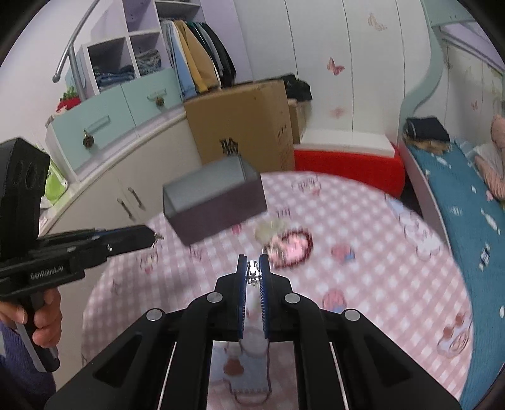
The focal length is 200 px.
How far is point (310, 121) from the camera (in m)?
1.360
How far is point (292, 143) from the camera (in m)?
1.113
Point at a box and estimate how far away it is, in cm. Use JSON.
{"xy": [214, 198], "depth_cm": 25.6}
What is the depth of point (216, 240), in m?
0.285
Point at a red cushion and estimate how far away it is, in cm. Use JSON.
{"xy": [381, 172], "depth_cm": 104.4}
